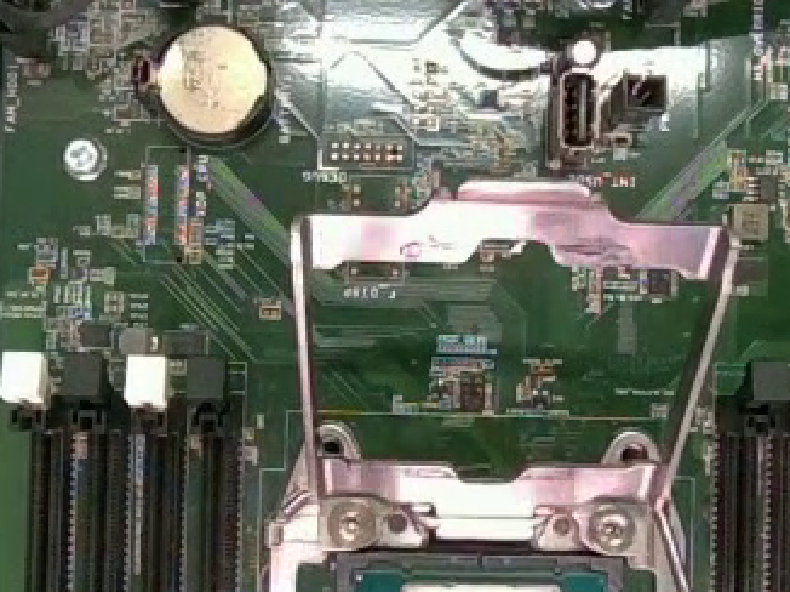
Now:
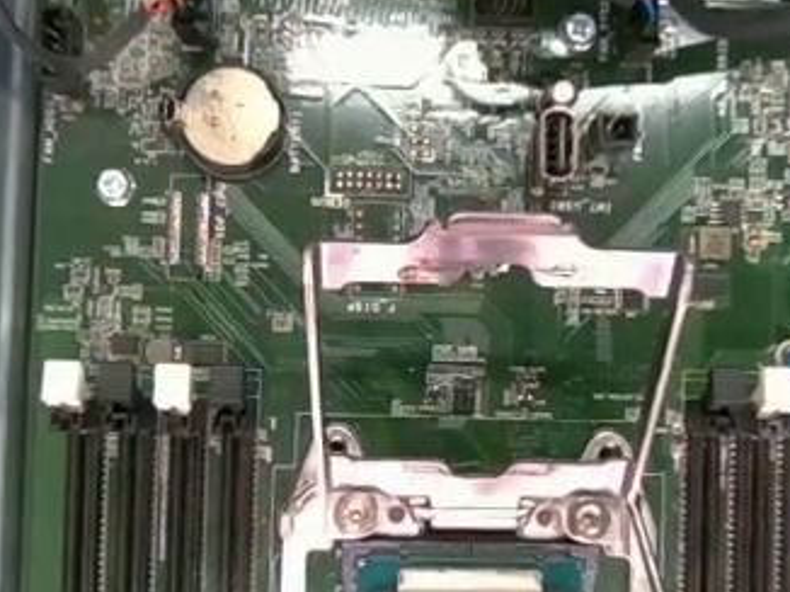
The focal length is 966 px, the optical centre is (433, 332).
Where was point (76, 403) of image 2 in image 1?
[38, 400]
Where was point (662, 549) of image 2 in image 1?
[692, 561]
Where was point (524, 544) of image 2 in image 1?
[540, 557]
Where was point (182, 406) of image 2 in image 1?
[158, 403]
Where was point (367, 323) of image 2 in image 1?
[364, 311]
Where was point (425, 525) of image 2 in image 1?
[429, 535]
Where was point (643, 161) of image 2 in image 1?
[670, 131]
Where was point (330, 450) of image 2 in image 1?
[324, 451]
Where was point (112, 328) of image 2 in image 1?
[82, 317]
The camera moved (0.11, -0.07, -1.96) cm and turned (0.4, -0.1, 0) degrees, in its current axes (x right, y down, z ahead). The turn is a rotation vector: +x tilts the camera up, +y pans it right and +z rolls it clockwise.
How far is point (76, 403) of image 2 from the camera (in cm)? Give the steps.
Match in image 1: (38, 400)
Lens distortion: small
Without the rotation = (38, 400) rotated by (-0.4, 0.1, 0) degrees = (40, 407)
Parallax in x = 40 - 76 = -36 px
Pixels from centre = 40 - 433 = -393 px
Depth = (focal length × move right - pixels from centre × move ahead) / parallax = (966 × 0.11 - (-393) × (-1.96)) / (-36) = (106.26 - 770.28) / (-36) = -664.02 / (-36) = 18.4 cm
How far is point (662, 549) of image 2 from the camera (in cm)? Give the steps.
Match in image 1: (692, 561)
Lens distortion: small
Without the rotation = (692, 561) rotated by (-0.4, 0.1, 0) degrees = (694, 568)
Parallax in x = 694 - 662 = 32 px
Pixels from centre = 694 - 433 = 261 px
Depth = (focal length × move right - pixels from centre × move ahead) / parallax = (966 × 0.11 - 261 × (-1.96)) / 32 = (106.26 - (-511.56)) / 32 = 617.82 / 32 = 19.3 cm
